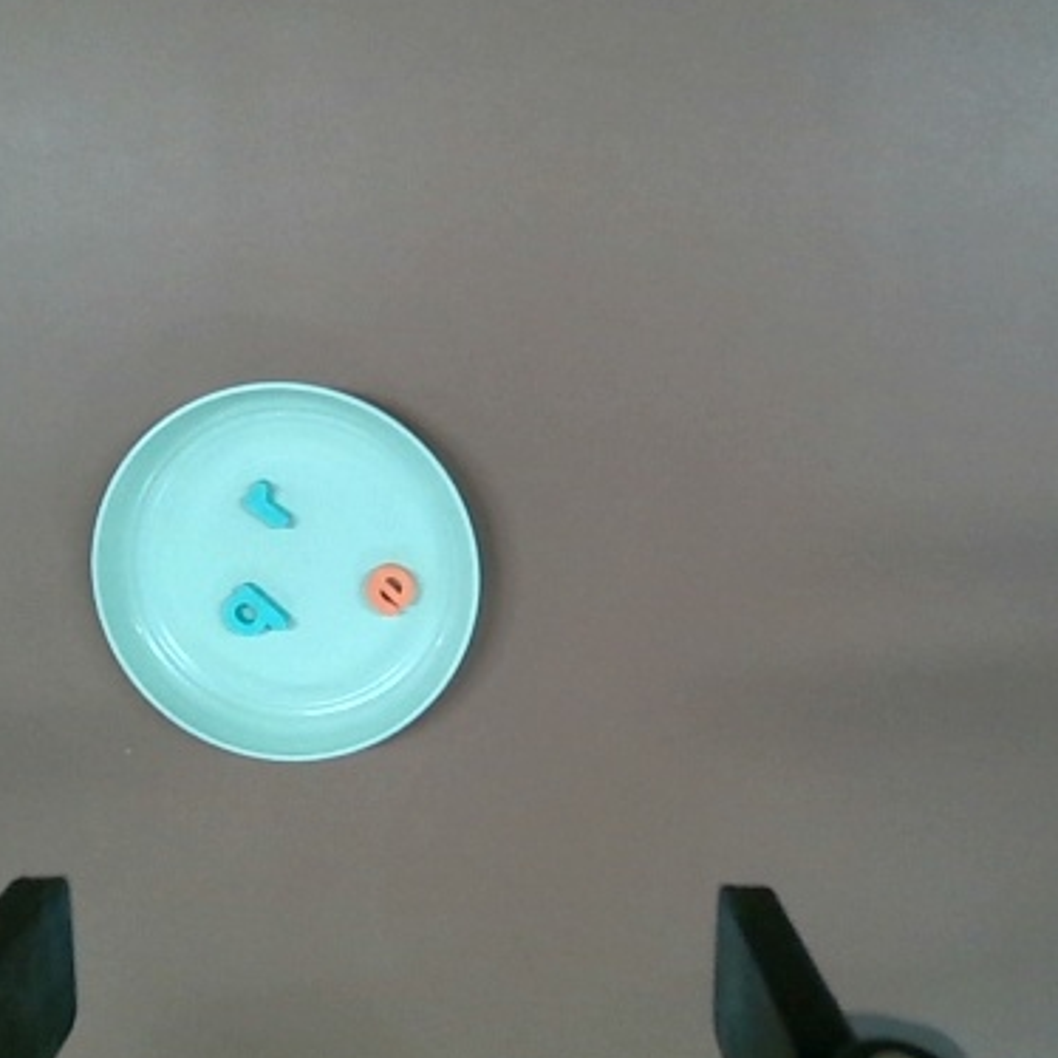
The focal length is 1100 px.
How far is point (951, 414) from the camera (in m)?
0.550
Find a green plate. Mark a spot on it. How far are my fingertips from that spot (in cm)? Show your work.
Where the fingertips would meet: at (404, 909), depth ≈ 16.4 cm
Green plate: at (329, 677), depth ≈ 58.7 cm
Ahead = object depth - fingertip depth = 58.7 - 16.4 = 42.3 cm
Right of the fingertips ≈ -6.8 cm
Down from the fingertips ≈ 2.9 cm
Distance = √(ahead² + right² + down²) = √(42.3² + (-6.8)² + 2.9²) = 42.9 cm
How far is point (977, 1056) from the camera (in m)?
0.615
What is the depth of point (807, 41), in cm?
51.9
